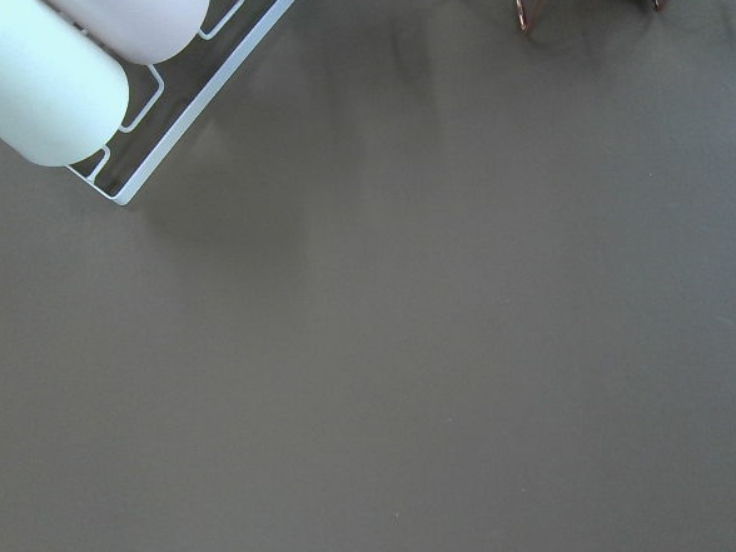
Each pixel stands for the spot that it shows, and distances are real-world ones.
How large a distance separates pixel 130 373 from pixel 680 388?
344mm

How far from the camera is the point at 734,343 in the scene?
1.140 feet

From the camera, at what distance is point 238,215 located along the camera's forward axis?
0.394 metres

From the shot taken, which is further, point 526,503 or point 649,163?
point 649,163

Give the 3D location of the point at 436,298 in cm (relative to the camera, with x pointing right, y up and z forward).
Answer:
(4.3, -1.4, 37.0)

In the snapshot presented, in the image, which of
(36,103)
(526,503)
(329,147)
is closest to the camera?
(36,103)

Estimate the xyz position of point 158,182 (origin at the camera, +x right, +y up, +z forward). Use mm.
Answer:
(-145, 65, 405)

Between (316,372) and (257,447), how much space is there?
0.059 m

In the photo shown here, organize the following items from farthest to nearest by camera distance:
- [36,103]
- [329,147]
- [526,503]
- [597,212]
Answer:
1. [329,147]
2. [597,212]
3. [526,503]
4. [36,103]

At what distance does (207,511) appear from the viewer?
1.180 feet

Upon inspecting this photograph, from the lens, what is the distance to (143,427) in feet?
1.225

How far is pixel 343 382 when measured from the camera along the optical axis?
36.6cm

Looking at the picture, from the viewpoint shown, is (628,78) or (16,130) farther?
(628,78)

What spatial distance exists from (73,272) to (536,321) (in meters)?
0.310

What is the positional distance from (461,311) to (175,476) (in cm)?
20.8

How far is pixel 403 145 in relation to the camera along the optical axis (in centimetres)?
39.2

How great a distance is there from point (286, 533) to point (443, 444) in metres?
0.110

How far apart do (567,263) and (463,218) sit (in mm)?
71

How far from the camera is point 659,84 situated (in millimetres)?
382

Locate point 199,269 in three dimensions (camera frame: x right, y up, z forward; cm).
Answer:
(-11.2, 0.4, 39.0)

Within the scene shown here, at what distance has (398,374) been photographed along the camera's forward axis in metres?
0.364

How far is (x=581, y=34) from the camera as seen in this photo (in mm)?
394

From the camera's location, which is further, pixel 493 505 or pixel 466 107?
pixel 466 107
